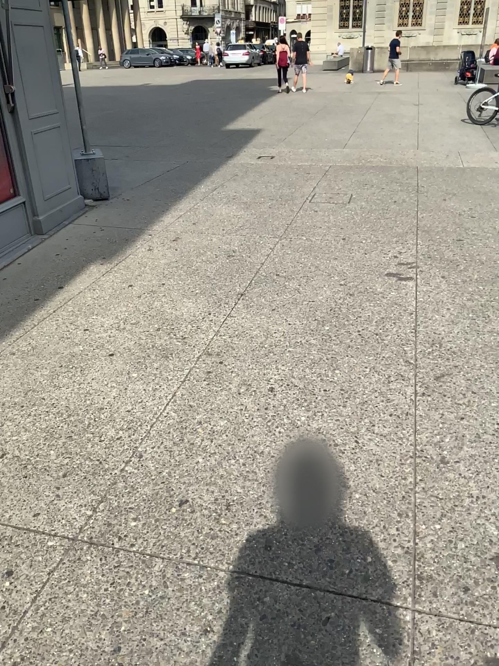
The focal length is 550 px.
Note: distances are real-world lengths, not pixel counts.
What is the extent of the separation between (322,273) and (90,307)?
161cm

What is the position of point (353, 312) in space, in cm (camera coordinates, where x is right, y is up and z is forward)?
(64, 8, 339)

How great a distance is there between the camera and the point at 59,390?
2.74 meters

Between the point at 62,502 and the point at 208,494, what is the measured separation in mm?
541

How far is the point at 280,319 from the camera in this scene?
334 cm

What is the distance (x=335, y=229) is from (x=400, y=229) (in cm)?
54

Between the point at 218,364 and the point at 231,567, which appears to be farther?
the point at 218,364

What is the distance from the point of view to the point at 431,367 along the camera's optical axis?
2.80m

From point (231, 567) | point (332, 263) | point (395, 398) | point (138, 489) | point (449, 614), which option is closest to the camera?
point (449, 614)

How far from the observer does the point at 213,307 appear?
11.6 feet

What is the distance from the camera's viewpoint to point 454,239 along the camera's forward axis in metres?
4.45

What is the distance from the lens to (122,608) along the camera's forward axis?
1659 mm

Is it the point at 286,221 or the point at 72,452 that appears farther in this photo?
the point at 286,221

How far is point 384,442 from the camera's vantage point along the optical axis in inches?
90.7

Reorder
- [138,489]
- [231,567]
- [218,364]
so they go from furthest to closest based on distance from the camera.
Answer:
[218,364] > [138,489] > [231,567]

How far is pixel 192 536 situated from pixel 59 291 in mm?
2461

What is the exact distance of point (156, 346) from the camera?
10.2 feet

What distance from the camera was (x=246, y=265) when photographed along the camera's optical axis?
4.13 meters

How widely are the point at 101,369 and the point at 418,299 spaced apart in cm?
200

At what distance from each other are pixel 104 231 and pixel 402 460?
143 inches

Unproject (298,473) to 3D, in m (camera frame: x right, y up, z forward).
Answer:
(0.20, -0.58, 2.16)

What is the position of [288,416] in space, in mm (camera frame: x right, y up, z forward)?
(181, -409, 2496)
